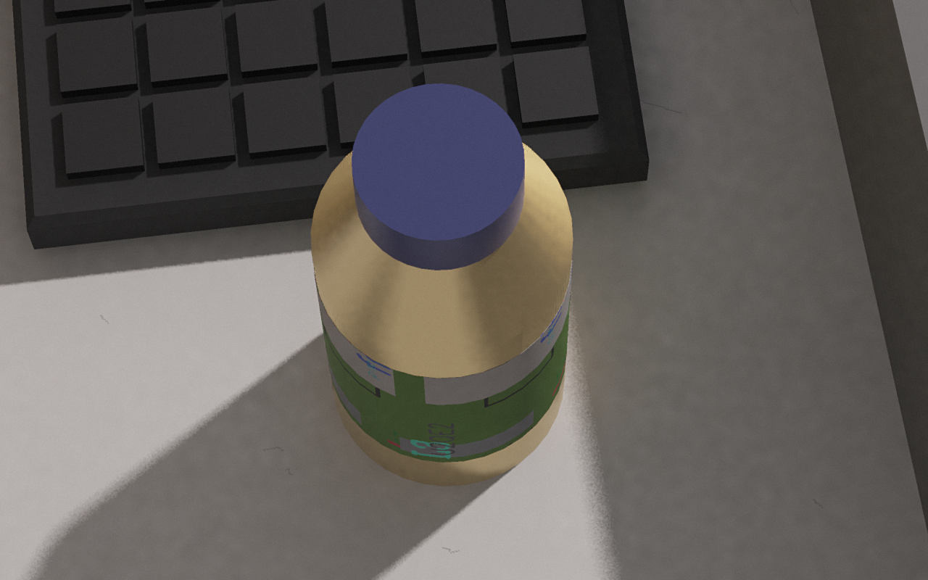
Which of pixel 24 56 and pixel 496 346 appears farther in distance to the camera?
pixel 24 56

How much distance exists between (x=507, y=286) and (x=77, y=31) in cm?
14.1

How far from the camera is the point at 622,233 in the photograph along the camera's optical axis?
595mm

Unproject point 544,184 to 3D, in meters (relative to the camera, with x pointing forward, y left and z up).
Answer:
(0.512, -0.015, 0.019)

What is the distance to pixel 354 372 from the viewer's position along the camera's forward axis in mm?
533

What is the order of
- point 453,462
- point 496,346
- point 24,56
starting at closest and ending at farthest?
point 496,346 < point 453,462 < point 24,56

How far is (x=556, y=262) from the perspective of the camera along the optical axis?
51.0 centimetres

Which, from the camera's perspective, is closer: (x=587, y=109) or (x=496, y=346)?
(x=496, y=346)

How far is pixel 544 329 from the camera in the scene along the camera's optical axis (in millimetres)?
520

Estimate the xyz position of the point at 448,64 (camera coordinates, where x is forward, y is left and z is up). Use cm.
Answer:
(59.2, 0.3, 4.7)

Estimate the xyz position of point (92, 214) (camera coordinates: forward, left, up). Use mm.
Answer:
(584, 77, 16)

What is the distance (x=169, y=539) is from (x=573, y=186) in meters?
0.113

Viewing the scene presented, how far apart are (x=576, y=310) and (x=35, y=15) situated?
0.131 meters

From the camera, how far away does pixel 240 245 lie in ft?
1.952

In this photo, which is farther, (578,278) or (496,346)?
(578,278)

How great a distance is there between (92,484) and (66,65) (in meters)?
0.089

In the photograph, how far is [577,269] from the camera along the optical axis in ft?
1.942

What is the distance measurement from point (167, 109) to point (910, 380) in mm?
163

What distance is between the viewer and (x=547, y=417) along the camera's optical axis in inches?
22.34

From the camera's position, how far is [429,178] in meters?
0.486

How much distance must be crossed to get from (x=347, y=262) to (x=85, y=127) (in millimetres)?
105

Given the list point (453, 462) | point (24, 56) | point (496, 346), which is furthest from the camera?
point (24, 56)

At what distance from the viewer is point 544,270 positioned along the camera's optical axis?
507 mm
